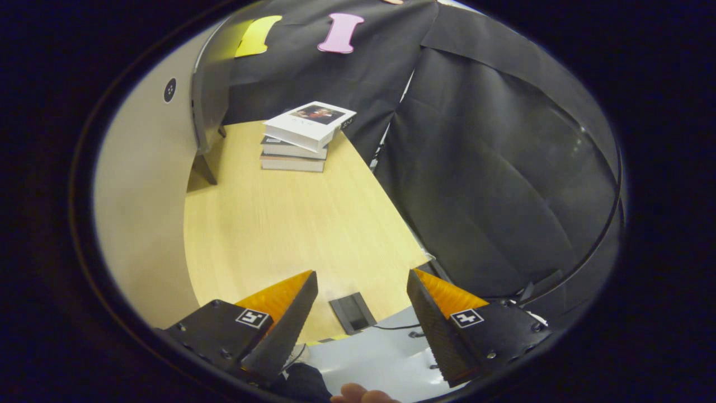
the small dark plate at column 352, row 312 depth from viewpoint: 22 cm
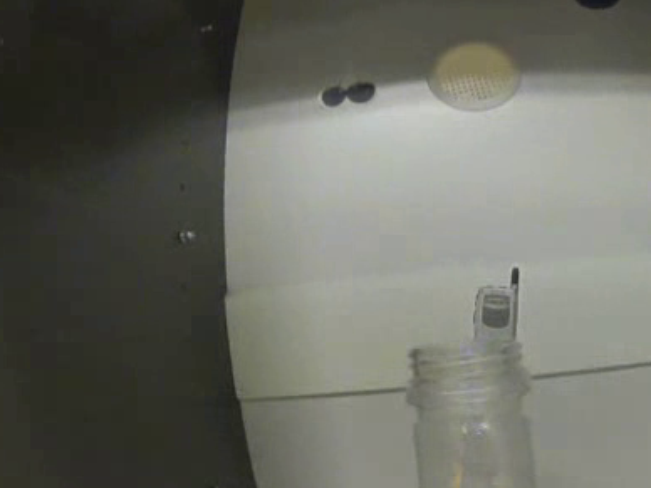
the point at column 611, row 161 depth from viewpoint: 28 cm
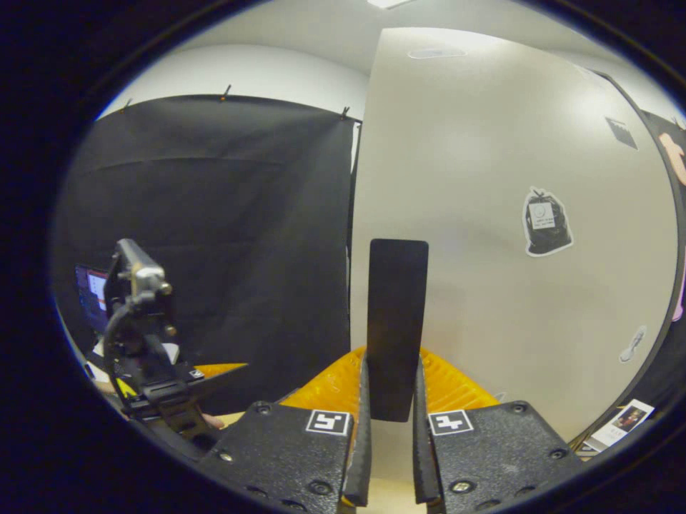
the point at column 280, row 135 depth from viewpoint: 57 cm
